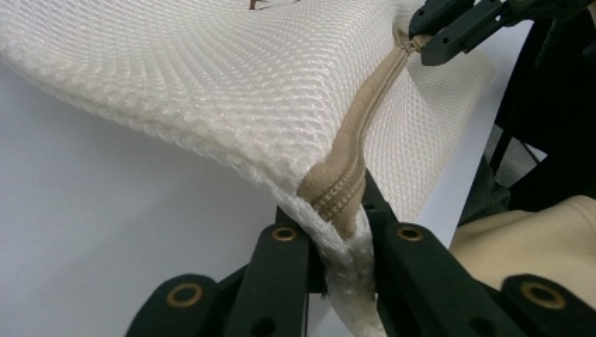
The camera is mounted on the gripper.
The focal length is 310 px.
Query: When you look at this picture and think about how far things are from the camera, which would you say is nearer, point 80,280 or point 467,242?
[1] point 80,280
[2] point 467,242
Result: 1
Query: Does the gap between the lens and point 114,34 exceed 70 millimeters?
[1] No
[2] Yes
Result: 2
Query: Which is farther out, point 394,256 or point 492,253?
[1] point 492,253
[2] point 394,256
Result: 1
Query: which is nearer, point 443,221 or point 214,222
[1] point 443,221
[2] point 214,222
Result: 2
